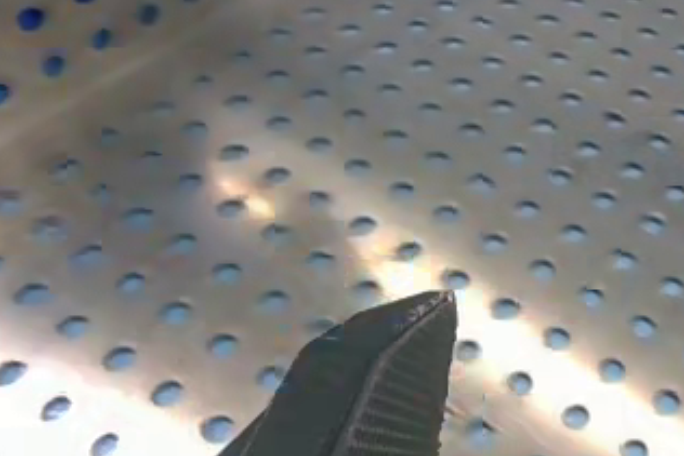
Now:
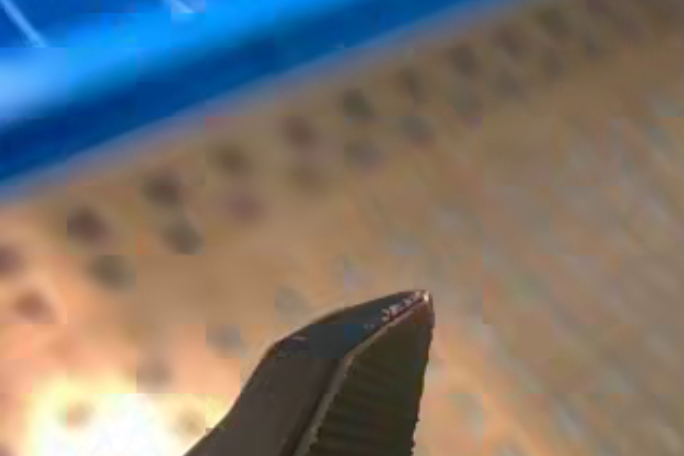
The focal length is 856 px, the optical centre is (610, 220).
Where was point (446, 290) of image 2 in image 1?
out of view
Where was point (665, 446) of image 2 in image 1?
[587, 47]
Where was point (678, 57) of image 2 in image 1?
out of view
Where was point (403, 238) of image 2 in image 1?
out of view
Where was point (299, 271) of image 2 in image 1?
[309, 1]
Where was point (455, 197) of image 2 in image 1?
out of view
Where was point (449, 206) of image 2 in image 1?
out of view
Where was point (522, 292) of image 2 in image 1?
out of view
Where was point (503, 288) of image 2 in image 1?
out of view
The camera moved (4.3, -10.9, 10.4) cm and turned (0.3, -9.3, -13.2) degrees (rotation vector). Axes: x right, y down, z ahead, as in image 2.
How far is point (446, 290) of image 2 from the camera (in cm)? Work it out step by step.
In image 1: out of view, so can't triangulate
Depth by eye ≈ 22.2 cm
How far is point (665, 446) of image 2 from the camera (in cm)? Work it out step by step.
In image 1: (587, 47)
Lens distortion: small
Corrected for the turn = (587, 47) rotated by (-0.3, 9.3, 13.2) degrees = (766, 65)
Parallax in y = 65 − 446 = -381 px
Pixels from centre = 65 − 220 = -155 px
Depth = (focal length × move down − pixels from centre × move ahead) / parallax = (856 × (-10.9) − (-155) × 10.4) / (-381) = (-9330.4 − (-1612)) / (-381) = -7718.4 / (-381) = 20.3 cm
